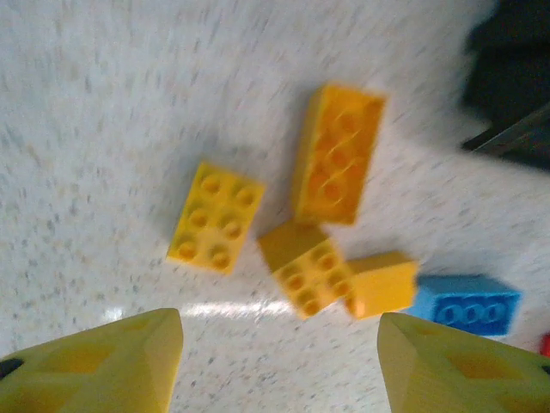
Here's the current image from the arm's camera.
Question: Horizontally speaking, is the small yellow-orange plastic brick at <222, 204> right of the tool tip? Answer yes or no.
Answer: No.

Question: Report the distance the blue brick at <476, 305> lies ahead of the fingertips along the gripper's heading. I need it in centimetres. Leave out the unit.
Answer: 8.7

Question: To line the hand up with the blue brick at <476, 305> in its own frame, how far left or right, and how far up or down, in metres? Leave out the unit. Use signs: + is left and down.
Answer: [-0.120, 0.073]

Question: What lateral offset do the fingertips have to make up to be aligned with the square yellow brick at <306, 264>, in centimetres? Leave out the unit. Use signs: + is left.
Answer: -1.2

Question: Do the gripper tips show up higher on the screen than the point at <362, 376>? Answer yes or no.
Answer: Yes.

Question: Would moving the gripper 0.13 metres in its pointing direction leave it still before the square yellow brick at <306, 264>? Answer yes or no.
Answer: No.

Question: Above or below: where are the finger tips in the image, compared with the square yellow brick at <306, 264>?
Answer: Below.

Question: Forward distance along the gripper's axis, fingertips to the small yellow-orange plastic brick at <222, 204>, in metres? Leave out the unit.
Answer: 0.067

